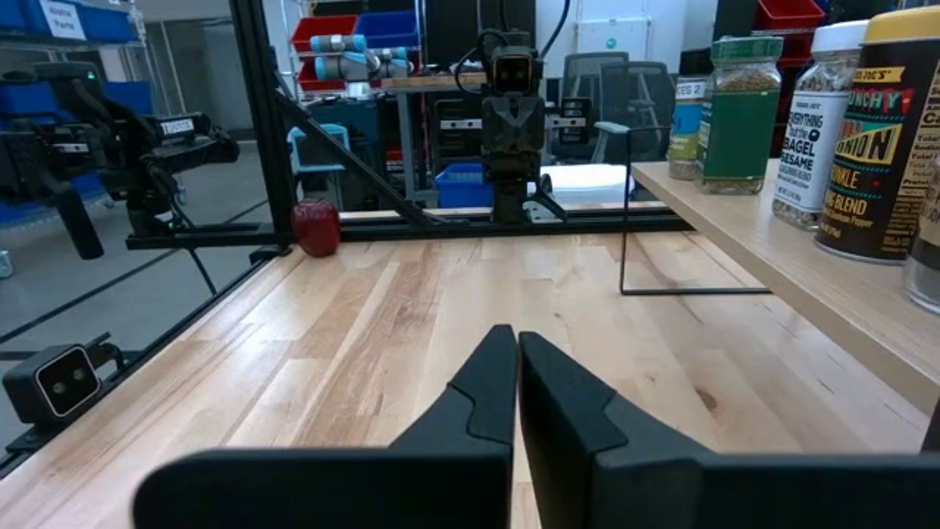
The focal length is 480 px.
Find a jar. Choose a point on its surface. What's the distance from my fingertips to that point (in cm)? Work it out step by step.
Where the fingertips would meet: pixel (519, 349), depth ≈ 10.9 cm
Jar: pixel (742, 88), depth ≈ 32.9 cm
Ahead = object depth - fingertip depth = 32.9 - 10.9 = 22.0 cm
Right of the fingertips ≈ 17.7 cm
Down from the fingertips ≈ -14.3 cm
Straight-line distance = √(ahead² + right² + down²) = √(22.0² + 17.7² + (-14.3)²) = 31.7 cm
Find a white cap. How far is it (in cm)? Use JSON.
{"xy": [840, 37], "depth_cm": 24.3}
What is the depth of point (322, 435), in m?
0.351
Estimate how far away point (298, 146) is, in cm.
252.5
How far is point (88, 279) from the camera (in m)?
2.809
